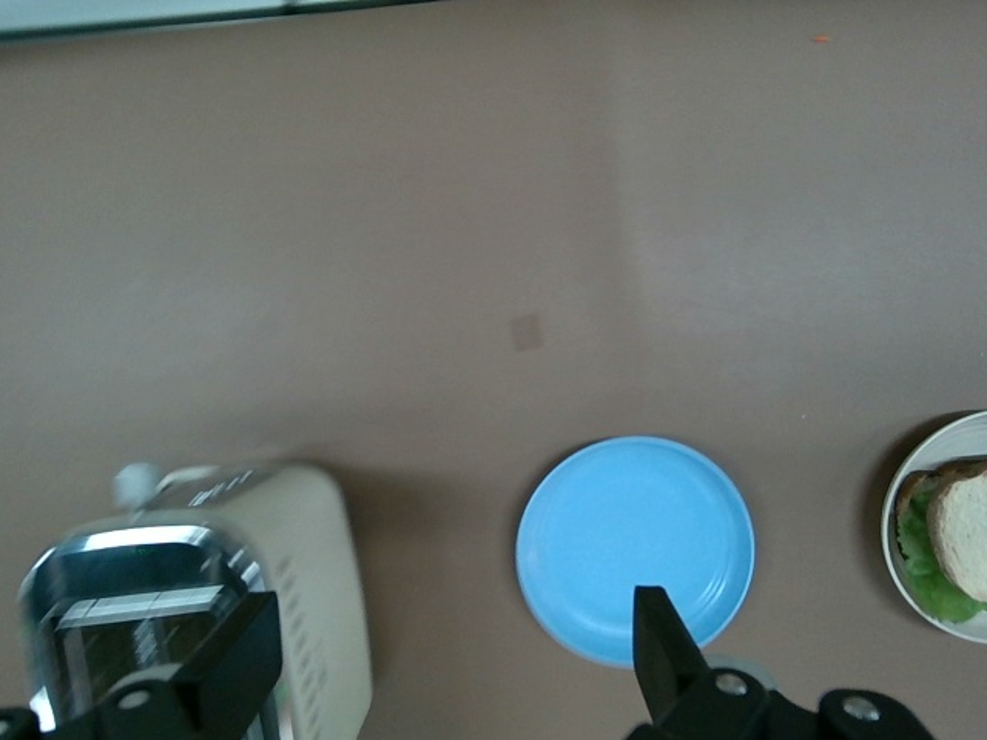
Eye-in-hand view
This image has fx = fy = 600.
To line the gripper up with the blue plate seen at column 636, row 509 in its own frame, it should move 13 cm to the right and 8 cm down.
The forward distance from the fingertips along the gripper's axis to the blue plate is 34 cm.
